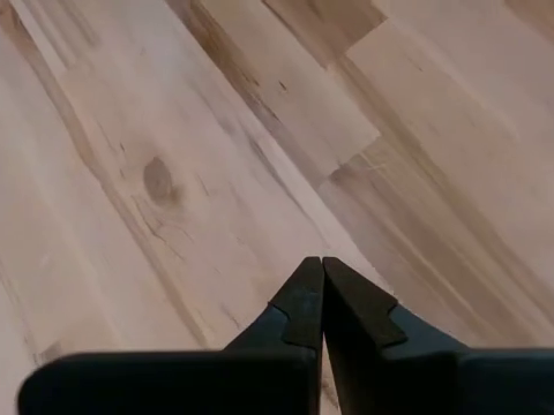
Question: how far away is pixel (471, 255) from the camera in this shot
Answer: 16.4 cm.

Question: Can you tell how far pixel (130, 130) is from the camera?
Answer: 22.5 cm.

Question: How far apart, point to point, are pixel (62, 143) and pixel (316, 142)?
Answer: 16.0 cm.

